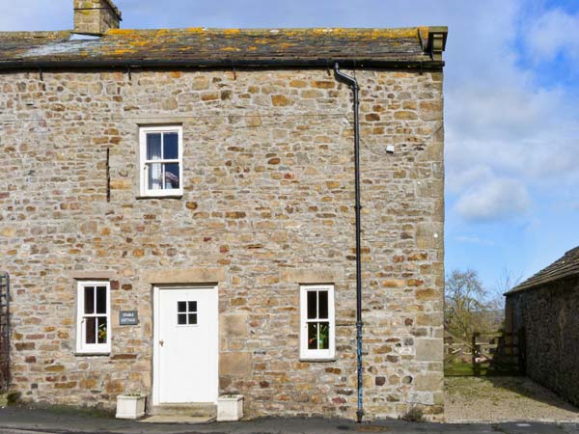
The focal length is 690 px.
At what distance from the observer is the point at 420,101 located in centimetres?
1232

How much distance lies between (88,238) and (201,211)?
6.80 feet

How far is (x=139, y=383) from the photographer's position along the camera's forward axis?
12070mm

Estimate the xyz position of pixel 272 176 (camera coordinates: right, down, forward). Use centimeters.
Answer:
(-30, -71, 1234)

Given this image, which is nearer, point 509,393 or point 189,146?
point 189,146

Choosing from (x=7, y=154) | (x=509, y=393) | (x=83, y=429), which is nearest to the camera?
(x=83, y=429)

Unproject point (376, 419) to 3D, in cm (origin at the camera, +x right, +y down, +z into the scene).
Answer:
(148, 342, 1173)

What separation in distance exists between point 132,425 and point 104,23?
8.45 m

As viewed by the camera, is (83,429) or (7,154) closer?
(83,429)

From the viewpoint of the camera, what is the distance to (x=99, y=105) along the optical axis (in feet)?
41.2

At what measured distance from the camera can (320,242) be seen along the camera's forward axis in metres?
12.2

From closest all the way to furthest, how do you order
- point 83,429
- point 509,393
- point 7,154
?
point 83,429 < point 7,154 < point 509,393

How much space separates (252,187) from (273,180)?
0.40m

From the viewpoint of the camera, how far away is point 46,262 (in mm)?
12359

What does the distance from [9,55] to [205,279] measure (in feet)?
18.9

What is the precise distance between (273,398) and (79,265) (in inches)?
163

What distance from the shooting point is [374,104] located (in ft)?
40.4

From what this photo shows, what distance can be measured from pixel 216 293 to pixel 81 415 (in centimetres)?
304

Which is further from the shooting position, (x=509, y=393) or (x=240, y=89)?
(x=509, y=393)

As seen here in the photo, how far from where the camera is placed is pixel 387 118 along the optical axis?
12.3 m

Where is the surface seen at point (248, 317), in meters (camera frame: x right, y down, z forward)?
(-0.72, 1.76, 12.10)

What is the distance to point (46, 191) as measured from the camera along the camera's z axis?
1247cm

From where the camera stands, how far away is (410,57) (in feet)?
40.8
